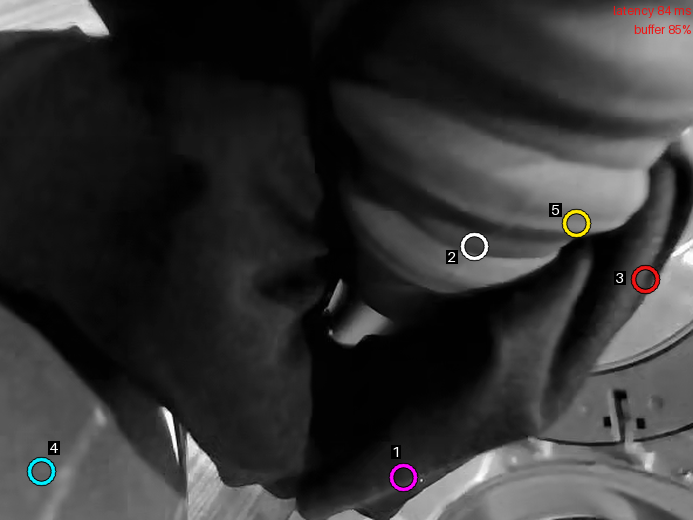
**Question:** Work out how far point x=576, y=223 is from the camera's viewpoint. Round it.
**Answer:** 6 centimetres

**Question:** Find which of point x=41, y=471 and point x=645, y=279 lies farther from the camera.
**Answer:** point x=41, y=471

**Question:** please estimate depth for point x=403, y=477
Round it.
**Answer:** 8 centimetres

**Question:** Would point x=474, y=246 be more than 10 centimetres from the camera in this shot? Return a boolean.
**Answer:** false

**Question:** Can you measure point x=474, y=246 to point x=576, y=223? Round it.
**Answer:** 2 centimetres

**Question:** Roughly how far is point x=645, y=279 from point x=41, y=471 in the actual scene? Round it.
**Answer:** 19 centimetres

